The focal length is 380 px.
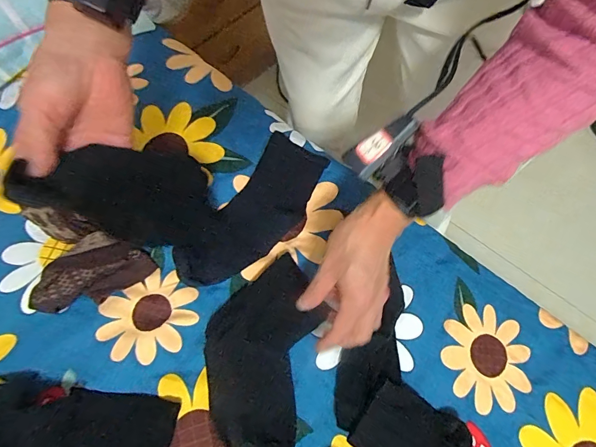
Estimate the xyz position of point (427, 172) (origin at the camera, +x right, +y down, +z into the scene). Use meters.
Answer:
(0.098, -0.039, 0.277)

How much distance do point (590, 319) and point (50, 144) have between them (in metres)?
1.601

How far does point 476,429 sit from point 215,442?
0.887 ft

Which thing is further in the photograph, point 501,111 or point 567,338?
point 567,338

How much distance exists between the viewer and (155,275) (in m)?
0.462

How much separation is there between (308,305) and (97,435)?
25.1 cm

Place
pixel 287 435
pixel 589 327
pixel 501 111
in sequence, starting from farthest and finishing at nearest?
pixel 589 327 > pixel 287 435 > pixel 501 111

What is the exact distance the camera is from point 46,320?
453mm

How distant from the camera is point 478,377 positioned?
1.347ft

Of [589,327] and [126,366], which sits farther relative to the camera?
[589,327]

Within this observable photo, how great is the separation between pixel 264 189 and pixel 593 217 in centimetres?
146.5

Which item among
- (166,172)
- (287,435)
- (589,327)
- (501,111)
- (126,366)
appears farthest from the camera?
(589,327)

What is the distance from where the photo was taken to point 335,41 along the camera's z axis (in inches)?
19.54

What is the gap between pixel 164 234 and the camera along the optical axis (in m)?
0.464

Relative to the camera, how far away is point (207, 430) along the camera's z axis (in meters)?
0.404

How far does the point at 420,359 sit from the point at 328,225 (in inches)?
7.33

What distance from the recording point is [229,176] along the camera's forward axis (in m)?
0.500

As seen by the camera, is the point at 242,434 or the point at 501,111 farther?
the point at 242,434

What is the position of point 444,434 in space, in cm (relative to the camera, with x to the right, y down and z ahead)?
(14.6, 20.7, 37.3)

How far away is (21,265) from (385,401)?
0.441m

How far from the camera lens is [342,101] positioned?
57.4 centimetres

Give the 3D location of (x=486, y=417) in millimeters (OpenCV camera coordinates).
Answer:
(202, 205, 397)

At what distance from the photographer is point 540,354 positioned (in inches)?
16.52
